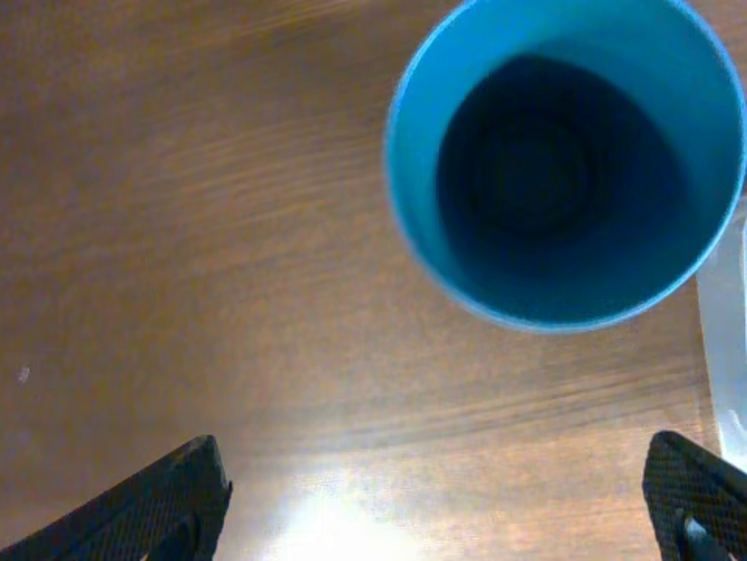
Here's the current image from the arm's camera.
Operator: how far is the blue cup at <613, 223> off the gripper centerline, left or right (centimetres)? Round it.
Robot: 7 centimetres to the right.
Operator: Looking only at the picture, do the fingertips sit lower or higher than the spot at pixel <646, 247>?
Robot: Lower.
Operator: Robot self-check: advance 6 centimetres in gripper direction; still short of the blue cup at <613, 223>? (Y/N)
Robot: Y
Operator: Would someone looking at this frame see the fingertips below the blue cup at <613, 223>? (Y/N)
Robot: Y.
